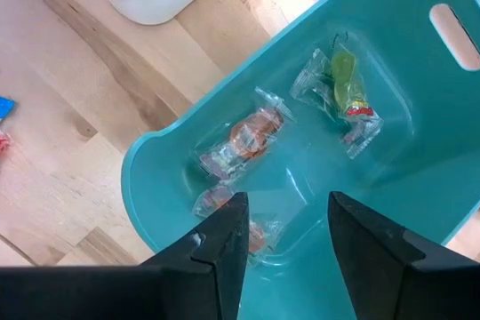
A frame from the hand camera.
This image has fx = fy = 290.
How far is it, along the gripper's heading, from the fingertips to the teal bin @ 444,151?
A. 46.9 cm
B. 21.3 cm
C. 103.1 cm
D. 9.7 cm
D.
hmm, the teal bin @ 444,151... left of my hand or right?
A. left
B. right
B.
